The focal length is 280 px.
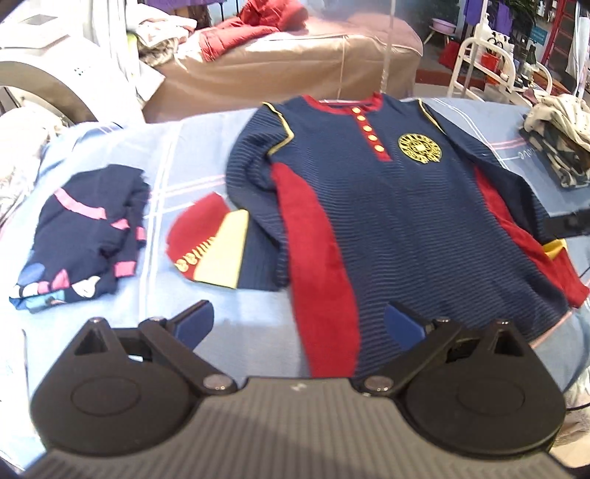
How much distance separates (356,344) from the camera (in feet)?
0.81

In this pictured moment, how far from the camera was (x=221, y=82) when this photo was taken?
3.204ft

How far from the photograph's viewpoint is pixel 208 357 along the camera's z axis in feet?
0.81

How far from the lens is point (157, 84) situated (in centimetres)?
87.3

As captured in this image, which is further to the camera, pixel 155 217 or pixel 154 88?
pixel 154 88

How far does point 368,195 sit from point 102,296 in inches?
14.57

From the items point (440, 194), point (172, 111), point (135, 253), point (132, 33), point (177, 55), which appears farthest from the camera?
point (172, 111)

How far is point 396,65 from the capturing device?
1029 mm

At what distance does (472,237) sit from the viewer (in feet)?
1.04

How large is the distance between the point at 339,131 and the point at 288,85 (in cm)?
77.2

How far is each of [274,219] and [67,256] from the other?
0.29m

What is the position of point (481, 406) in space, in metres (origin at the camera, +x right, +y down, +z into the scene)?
(0.042, 0.039, 0.043)

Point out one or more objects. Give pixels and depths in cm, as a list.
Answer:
- sheet (205, 147): 42.3 cm

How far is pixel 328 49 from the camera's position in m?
0.93

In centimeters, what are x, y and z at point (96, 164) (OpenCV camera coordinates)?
(-38.0, -13.9, 40.7)

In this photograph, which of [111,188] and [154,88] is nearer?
[111,188]

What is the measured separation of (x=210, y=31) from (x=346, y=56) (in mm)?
617

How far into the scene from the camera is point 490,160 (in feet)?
1.28
